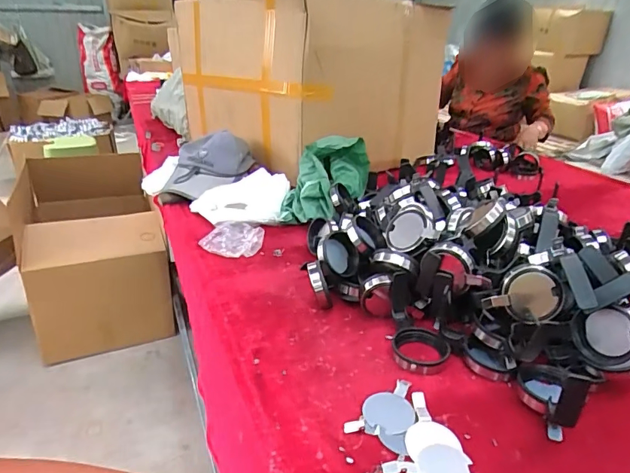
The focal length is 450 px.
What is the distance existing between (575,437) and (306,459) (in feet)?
0.893

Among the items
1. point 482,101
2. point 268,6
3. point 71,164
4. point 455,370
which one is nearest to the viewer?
point 455,370

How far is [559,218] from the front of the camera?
2.143ft

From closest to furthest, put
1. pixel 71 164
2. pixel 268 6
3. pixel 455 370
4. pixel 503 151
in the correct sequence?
pixel 455 370, pixel 268 6, pixel 503 151, pixel 71 164

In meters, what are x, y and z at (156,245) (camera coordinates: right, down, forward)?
(-0.503, 0.028, 1.430)

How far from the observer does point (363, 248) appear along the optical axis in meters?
0.655

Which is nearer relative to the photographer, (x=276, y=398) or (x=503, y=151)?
(x=276, y=398)

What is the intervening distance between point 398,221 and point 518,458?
0.329 meters

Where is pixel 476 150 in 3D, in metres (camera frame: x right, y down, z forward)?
(0.492, -0.262, 1.366)

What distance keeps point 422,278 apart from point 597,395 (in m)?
0.230

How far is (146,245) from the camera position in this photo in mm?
1435

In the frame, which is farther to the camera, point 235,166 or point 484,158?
point 484,158

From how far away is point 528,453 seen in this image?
0.439 metres

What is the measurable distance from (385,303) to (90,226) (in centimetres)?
116.1

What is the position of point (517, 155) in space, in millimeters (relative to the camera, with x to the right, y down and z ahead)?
(583, -233, 1295)

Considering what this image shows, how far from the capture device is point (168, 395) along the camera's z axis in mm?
1327

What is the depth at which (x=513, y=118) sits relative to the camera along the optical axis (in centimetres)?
202.4

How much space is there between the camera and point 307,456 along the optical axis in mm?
423

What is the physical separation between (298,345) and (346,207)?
360 mm

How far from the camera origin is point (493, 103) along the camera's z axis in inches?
80.26

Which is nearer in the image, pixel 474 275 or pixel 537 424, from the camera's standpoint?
pixel 537 424

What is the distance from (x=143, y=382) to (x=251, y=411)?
103.9 centimetres

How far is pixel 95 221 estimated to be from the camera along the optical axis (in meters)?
1.460
